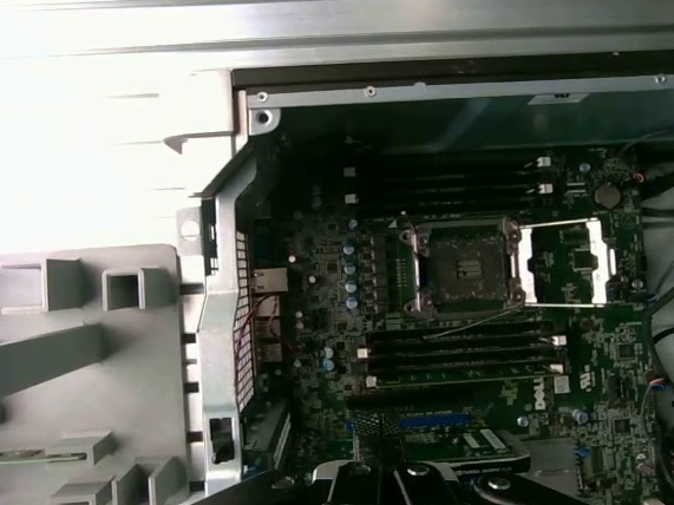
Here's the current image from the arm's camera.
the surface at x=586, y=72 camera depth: 0.213 m
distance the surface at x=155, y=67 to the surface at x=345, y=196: 0.196 m
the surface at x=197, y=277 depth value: 0.383 m
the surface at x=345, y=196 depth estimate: 0.348 m
